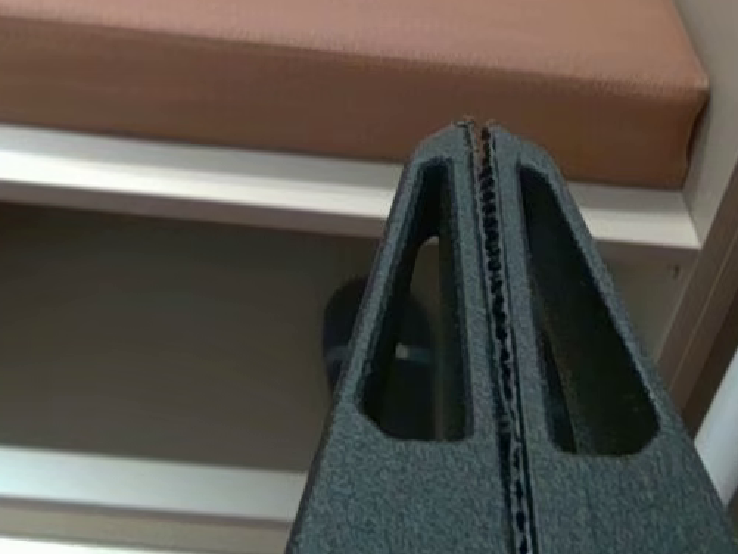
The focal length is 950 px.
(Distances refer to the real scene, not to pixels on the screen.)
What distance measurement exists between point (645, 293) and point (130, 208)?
0.361 metres

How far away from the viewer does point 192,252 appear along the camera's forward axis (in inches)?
40.75

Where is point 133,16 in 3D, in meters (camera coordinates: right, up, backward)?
(-0.145, 0.161, -0.576)

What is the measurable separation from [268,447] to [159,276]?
24.0 cm

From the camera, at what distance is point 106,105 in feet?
2.002

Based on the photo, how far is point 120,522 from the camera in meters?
0.843

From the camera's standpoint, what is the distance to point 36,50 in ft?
1.924

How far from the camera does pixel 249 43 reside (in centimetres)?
57.9

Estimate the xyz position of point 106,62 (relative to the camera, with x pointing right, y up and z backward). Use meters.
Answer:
(-0.164, 0.135, -0.589)

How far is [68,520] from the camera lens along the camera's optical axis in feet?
2.774

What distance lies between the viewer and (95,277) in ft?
3.269

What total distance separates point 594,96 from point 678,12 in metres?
0.120

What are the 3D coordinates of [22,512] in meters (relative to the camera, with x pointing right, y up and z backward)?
(-0.299, -0.203, -0.837)

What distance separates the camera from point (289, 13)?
593mm

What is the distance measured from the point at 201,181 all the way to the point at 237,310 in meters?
0.396

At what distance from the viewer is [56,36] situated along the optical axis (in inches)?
22.77

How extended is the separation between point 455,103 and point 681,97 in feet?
0.474

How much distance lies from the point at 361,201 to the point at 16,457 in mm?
443
